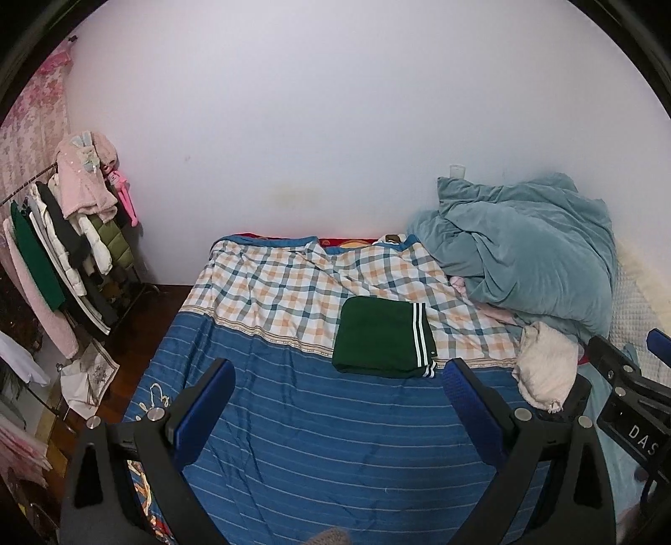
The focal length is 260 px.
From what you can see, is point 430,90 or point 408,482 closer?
point 408,482

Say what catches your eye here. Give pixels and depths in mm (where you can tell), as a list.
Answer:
- dark green garment (379, 335): 783 mm
- blue striped cover (318, 439): 579 mm
- clothes rack (71, 234)

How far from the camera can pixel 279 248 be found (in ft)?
4.045

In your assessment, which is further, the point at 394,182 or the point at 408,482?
the point at 394,182

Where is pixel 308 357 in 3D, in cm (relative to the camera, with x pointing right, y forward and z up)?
(-9.3, 78.4, -23.2)

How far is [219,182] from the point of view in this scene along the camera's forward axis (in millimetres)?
1165

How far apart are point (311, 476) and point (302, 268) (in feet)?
2.719

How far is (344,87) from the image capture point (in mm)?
844

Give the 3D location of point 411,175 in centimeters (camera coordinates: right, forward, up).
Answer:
(33.8, 108.1, 49.7)

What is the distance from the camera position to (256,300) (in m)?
0.972

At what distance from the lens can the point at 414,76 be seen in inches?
30.36

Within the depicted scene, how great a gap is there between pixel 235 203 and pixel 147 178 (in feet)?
2.095

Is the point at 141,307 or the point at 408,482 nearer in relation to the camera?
the point at 408,482

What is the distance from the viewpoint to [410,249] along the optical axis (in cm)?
105.4

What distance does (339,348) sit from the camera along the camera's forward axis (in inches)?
30.43

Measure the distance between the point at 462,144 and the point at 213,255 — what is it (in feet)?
4.311

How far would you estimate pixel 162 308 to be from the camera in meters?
1.500

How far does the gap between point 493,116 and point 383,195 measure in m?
0.678
